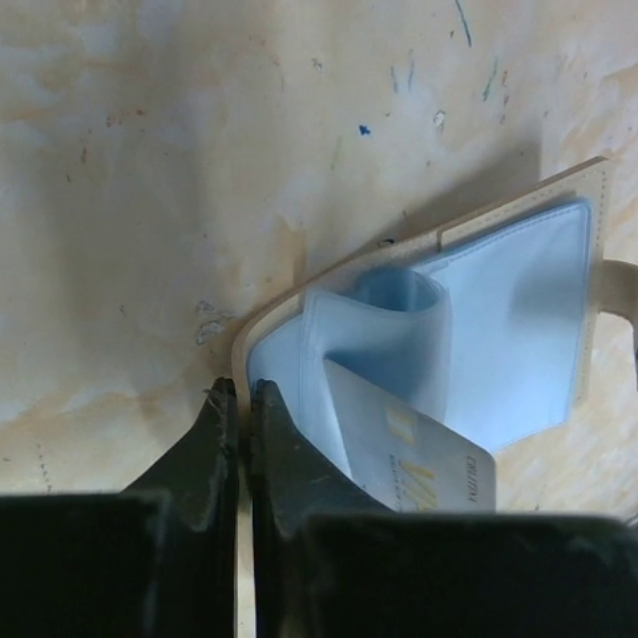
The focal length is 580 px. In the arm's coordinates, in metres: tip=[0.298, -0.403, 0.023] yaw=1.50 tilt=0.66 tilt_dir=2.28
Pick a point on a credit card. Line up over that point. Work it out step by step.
Credit card: at (419, 457)
Spot straight below the gripper: (230, 376)
Offset right in the picture ≈ 0.033 m
Offset up in the picture ≈ -0.013 m
Picture right, in the arm's axes = (cos(yaw), sin(yaw)) = (cos(1.50), sin(1.50)) = (0.071, 0.997)
Picture up, in the arm's axes = (-sin(yaw), cos(yaw)) = (-0.997, 0.071)
Move = offset right × picture right + offset up × picture up = 0.033 × (0.071, 0.997) + (-0.013) × (-0.997, 0.071) = (0.015, 0.032) m
Goal = tip + move = (0.298, -0.403) + (0.015, 0.032) = (0.313, -0.371) m
Distance to move = √(0.015² + 0.032²) = 0.035 m
Already lined up (within 0.02 m)? 0.035 ≥ 0.02, so no
